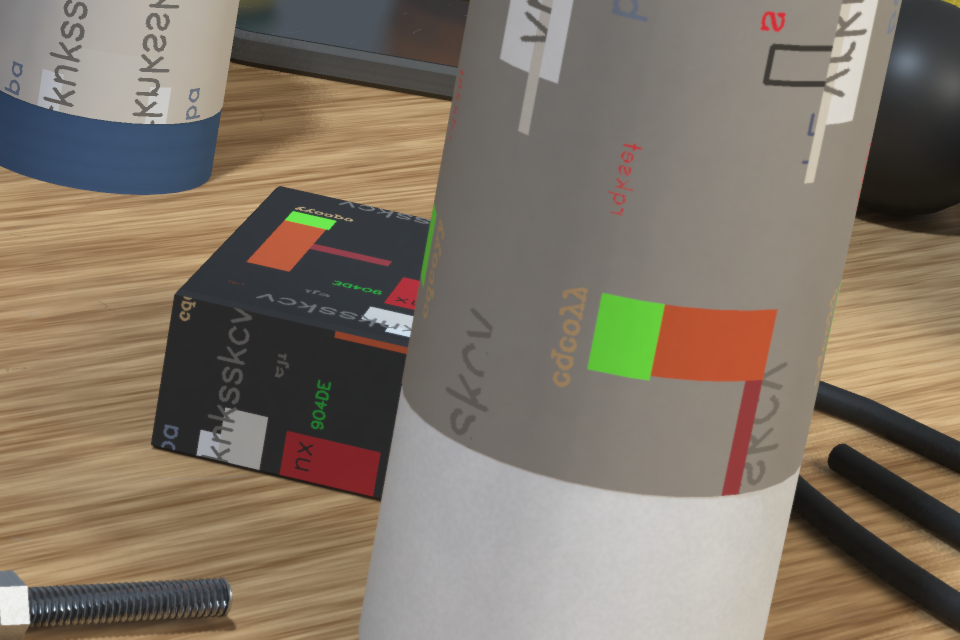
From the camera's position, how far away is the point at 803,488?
640 millimetres

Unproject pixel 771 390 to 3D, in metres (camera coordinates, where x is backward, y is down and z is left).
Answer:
(-0.526, 0.010, -0.041)

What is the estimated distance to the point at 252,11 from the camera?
0.87 m

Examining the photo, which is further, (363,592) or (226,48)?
(226,48)

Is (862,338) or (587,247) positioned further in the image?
(862,338)

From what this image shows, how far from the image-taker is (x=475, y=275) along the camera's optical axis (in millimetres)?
523

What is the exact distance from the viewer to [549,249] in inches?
20.25

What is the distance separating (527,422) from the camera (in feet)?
1.71

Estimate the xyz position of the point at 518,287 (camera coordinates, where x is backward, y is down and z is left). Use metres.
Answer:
(-0.518, -0.005, -0.005)

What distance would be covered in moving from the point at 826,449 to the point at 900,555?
62 millimetres

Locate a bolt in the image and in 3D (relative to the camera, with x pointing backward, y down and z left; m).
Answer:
(107,602), at (-0.540, 0.041, 0.054)

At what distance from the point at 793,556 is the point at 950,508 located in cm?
3.6

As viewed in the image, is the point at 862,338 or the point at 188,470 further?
the point at 862,338

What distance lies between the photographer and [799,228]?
0.52 metres

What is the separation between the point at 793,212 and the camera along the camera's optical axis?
51.5 centimetres

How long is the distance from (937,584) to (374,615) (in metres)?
0.11

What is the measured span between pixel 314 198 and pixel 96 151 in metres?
0.09

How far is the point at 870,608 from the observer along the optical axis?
1.989ft
